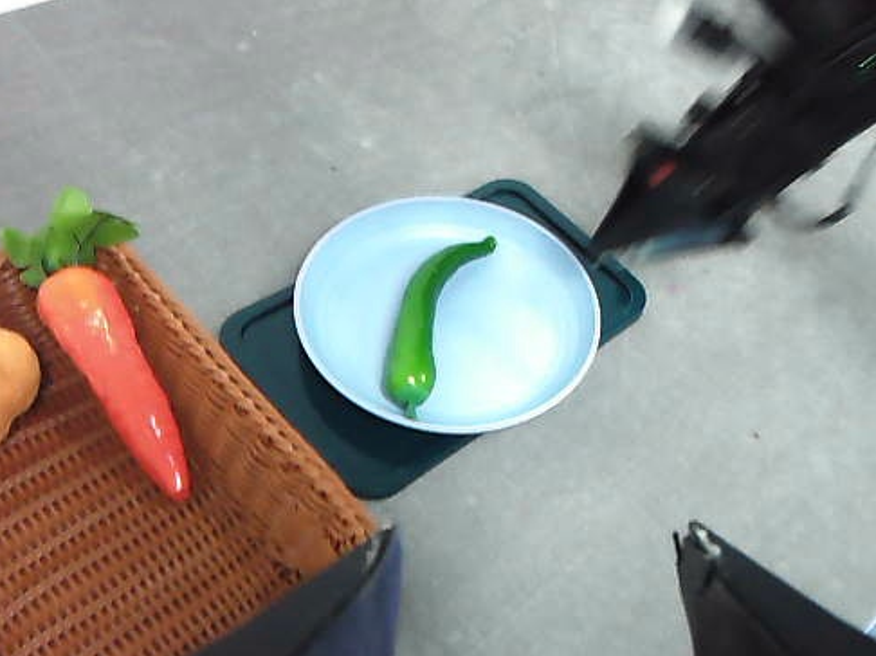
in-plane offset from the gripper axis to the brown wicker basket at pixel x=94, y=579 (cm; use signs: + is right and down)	[-23, 16]
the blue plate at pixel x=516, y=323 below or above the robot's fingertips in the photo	above
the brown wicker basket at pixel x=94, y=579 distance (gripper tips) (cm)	37
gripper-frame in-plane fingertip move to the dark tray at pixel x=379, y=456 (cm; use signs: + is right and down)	[-10, 14]
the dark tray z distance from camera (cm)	49
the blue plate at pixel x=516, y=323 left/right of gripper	left
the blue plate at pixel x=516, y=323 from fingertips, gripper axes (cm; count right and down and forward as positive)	[-2, 9, 44]
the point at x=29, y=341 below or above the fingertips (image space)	above
